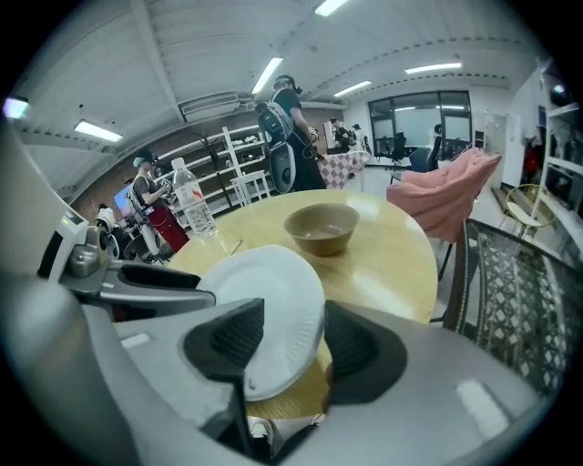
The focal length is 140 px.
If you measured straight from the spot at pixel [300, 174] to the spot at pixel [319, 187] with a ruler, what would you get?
About 0.7 feet.
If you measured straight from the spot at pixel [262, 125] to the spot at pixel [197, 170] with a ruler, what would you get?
About 7.8 feet.
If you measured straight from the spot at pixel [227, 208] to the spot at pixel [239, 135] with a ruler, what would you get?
About 5.8 feet.
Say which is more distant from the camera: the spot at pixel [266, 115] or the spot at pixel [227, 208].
The spot at pixel [227, 208].
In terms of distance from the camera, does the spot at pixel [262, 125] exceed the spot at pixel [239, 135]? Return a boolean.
False
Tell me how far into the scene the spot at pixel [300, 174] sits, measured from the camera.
About 3.8 feet.
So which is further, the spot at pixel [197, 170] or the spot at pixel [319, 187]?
The spot at pixel [197, 170].
